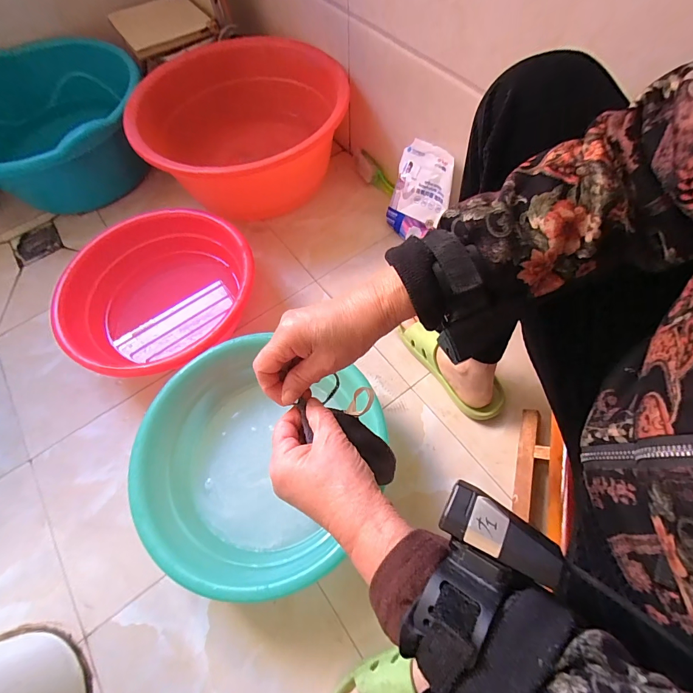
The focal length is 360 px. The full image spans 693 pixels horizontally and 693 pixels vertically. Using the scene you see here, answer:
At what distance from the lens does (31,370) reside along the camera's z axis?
2.231 feet

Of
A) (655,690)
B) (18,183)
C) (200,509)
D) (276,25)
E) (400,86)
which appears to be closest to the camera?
(655,690)

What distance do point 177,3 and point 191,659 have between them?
1371 millimetres

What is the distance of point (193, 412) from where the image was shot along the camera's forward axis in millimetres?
546

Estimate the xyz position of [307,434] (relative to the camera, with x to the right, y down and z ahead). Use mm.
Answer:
(-33, 73, 297)

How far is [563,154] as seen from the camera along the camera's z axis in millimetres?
248

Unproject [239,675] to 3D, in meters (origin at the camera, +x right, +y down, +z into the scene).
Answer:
(-0.140, 0.427, 0.462)

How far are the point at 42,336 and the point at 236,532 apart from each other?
22.56 inches

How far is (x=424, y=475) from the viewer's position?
557mm

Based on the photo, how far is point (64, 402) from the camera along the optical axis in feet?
2.123

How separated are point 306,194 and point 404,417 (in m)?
0.509

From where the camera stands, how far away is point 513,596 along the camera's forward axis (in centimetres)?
20.1

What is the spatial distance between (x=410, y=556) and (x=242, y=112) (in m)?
1.039

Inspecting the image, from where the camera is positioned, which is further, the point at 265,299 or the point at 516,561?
the point at 265,299

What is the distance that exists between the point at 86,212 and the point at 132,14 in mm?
509

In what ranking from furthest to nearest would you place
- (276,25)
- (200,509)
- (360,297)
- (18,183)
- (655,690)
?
(276,25), (18,183), (200,509), (360,297), (655,690)

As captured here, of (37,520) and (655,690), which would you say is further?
(37,520)

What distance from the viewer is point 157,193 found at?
85.1 centimetres

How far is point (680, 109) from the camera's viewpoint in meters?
0.202

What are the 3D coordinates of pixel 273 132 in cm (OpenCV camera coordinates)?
(-19.3, -56.8, 94.1)

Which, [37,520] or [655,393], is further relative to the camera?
[37,520]

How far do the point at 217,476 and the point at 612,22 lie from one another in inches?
29.22

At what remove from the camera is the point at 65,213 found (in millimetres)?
849
